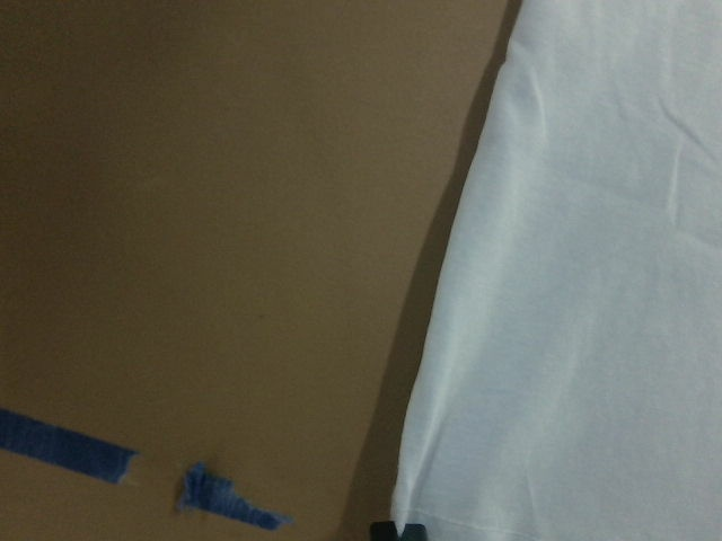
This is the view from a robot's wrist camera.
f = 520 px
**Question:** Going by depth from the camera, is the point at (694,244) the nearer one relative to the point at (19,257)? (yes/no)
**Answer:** no

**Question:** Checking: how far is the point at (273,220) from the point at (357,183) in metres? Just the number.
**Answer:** 0.031

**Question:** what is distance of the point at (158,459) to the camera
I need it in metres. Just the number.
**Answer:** 0.166

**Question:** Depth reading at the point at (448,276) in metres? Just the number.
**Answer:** 0.184

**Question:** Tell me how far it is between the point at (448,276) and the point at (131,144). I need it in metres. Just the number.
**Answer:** 0.112

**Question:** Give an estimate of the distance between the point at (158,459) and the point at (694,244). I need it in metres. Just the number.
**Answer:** 0.210

